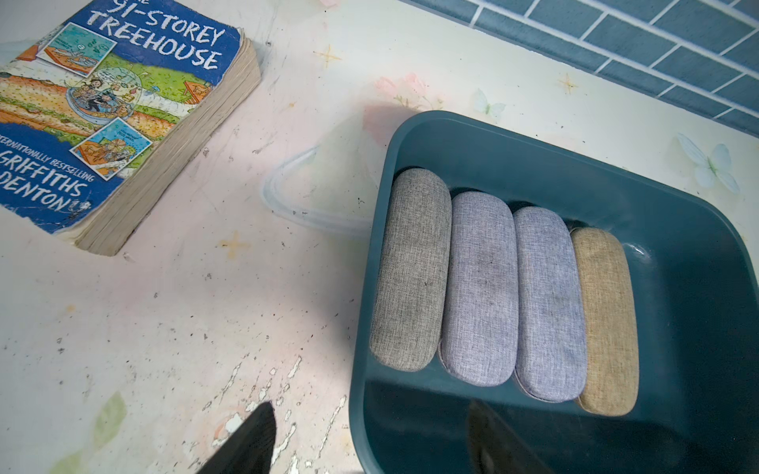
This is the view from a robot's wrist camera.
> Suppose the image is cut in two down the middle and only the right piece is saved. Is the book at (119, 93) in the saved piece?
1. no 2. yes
1
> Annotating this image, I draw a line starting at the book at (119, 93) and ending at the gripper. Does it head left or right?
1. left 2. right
2
